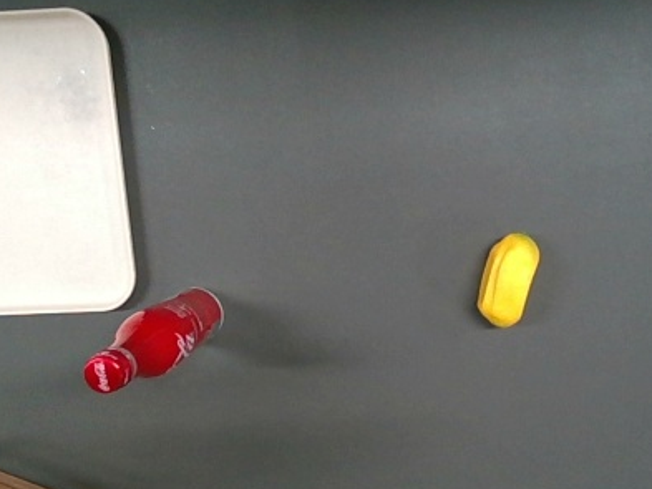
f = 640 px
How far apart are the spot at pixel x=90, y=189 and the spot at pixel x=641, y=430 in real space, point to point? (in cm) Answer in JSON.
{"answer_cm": 56.7}

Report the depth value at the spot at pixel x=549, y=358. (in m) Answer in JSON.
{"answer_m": 0.580}

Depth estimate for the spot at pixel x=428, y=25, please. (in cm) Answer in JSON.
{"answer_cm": 56.3}

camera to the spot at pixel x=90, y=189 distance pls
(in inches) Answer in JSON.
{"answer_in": 24.2}

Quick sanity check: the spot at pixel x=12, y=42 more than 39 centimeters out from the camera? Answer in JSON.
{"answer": true}

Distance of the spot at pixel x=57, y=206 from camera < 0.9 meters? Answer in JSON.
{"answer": true}

